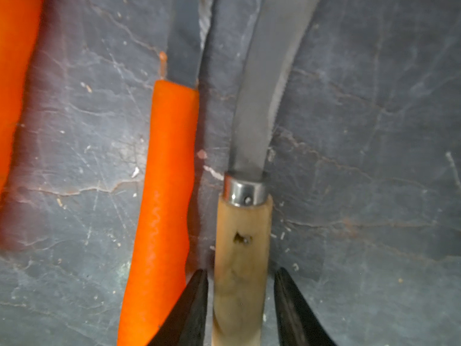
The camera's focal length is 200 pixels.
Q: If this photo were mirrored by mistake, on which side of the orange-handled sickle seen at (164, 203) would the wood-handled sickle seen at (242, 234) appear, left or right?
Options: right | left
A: left
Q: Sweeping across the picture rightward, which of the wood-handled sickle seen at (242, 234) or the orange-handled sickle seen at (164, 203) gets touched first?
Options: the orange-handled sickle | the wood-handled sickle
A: the orange-handled sickle
